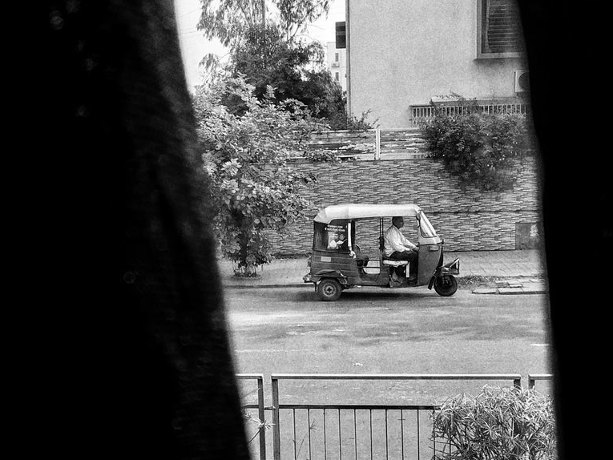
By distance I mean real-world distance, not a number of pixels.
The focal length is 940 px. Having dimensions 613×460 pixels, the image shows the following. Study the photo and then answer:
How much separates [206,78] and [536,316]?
18.3 feet

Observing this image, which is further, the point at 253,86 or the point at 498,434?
the point at 253,86

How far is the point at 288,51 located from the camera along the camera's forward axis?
17.2 m

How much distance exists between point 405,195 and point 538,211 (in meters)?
14.8

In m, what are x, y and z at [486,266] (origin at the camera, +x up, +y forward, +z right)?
(-0.52, 13.39, 2.56)

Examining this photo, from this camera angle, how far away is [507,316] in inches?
383

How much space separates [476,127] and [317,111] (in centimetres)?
379

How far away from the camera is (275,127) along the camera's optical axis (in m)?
13.4

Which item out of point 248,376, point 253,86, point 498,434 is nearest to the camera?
point 498,434

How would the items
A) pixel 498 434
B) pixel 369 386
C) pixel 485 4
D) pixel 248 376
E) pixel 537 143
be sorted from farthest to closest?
pixel 369 386 > pixel 248 376 > pixel 498 434 > pixel 485 4 > pixel 537 143

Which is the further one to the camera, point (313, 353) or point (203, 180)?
point (313, 353)

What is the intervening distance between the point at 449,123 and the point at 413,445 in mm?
10678

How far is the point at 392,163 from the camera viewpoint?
15373 millimetres

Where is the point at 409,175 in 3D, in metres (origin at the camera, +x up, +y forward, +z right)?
(0.88, 15.26, 1.68)

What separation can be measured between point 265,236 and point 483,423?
1035cm

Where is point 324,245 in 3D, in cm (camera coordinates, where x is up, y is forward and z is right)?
(-19, 1128, 22)

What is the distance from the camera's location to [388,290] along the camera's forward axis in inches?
467

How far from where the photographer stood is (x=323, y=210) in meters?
11.4

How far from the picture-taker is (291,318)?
10004 mm

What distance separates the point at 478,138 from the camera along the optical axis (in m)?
14.4

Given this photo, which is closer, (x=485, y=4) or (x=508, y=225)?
(x=485, y=4)

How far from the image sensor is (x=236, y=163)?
12.7 m

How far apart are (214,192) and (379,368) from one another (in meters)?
4.86
